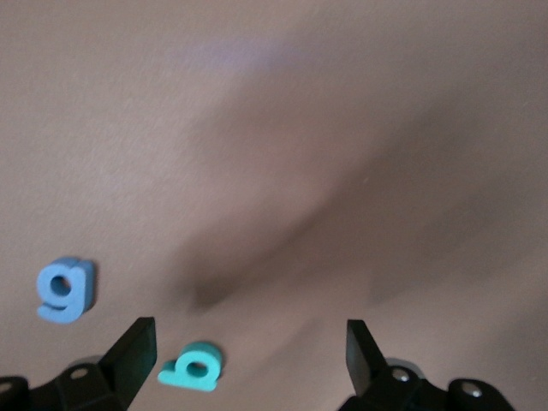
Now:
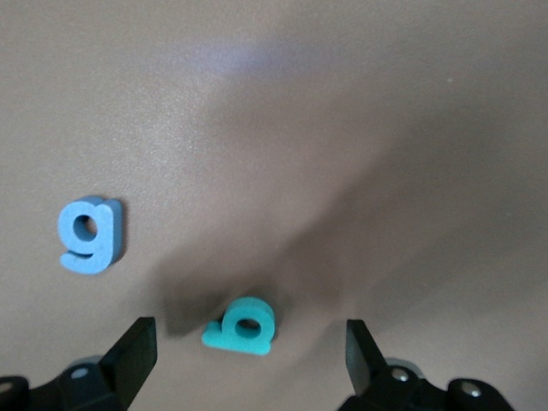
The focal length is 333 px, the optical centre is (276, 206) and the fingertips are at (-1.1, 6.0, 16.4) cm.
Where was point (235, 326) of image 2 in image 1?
[187, 367]
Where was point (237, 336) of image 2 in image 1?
[188, 376]
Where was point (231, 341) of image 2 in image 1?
[182, 379]
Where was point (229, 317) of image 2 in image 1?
[182, 360]
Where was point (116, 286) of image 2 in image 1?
[86, 331]
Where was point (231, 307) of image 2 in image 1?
[184, 352]
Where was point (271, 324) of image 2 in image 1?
[217, 366]
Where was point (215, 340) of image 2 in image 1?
[169, 378]
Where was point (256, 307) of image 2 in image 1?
[205, 352]
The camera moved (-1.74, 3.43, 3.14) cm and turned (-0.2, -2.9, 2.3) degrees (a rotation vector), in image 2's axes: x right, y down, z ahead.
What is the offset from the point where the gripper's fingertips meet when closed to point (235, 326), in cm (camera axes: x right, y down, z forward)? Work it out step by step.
In image 1: (187, 367)
Lens distortion: small
Corrected for the turn = (187, 367) rotated by (0.2, 2.9, -2.3) degrees = (211, 367)
Parallax in y = 367 - 326 = 41 px
Pixels from centre = 367 - 206 = 161 px
Depth = (focal length * move down - pixels from centre * move ahead) / parallax = (333 * 3.43 - 161 * 3.14) / 41 = (1142.19 - 505.54) / 41 = 636.65 / 41 = 15.5 cm
Right of the camera = (x - centre x) * depth / focal length = (235 - 276) * 15.5 / 333 = -1.9 cm
Down from the camera = (y - centre y) * depth / focal length = (326 - 206) * 15.5 / 333 = 5.6 cm
Offset = (right, down, depth) - fingertips = (-1.9, 5.6, 15.5) - (-1.1, 6.0, 16.4) = (-0.8, -0.4, -0.9) cm
Is that point where the fingertips would close? yes
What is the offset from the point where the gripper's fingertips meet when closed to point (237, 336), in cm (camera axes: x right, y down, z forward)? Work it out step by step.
In image 1: (188, 376)
Lens distortion: small
Corrected for the turn = (188, 376) rotated by (0.2, 2.9, -2.3) degrees = (213, 376)
Parallax in y = 376 - 336 = 40 px
Pixels from centre = 376 - 206 = 170 px
Depth = (focal length * move down - pixels from centre * move ahead) / parallax = (333 * 3.43 - 170 * 3.14) / 40 = (1142.19 - 533.8) / 40 = 608.39 / 40 = 15.2 cm
Right of the camera = (x - centre x) * depth / focal length = (237 - 276) * 15.2 / 333 = -1.8 cm
Down from the camera = (y - centre y) * depth / focal length = (336 - 206) * 15.2 / 333 = 5.9 cm
Offset = (right, down, depth) - fingertips = (-1.8, 5.9, 15.2) - (-1.1, 6.0, 16.4) = (-0.7, -0.1, -1.2) cm
Is that point where the fingertips would close? yes
